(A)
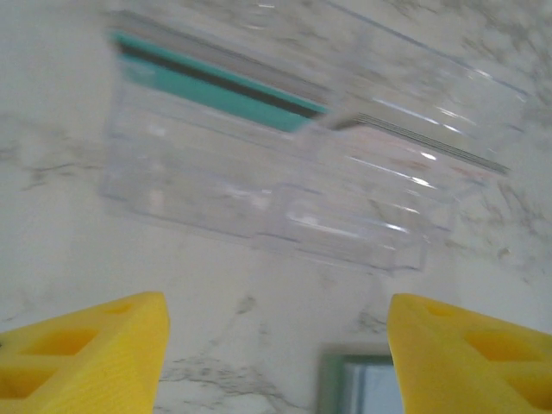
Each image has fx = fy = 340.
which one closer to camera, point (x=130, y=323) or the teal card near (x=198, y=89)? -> point (x=130, y=323)
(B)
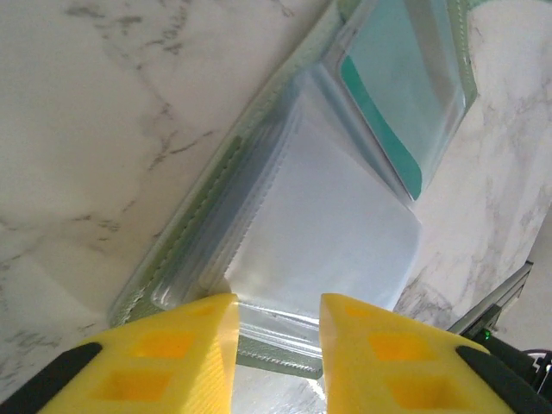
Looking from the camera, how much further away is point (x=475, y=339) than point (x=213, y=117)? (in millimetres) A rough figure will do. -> 331
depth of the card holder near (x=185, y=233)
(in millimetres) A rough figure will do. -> 85
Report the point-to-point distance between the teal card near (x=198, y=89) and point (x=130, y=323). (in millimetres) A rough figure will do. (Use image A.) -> 112
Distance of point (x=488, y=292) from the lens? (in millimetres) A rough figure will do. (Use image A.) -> 273
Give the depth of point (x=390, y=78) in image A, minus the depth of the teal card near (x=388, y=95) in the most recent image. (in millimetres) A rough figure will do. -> 167
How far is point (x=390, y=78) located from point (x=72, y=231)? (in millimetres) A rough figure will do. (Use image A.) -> 256
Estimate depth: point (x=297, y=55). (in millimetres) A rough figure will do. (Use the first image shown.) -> 252
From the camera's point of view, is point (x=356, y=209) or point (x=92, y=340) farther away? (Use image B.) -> point (x=356, y=209)
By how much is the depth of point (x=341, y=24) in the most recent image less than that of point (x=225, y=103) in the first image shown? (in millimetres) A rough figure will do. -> 65
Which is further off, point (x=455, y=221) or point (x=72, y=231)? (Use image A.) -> point (x=455, y=221)
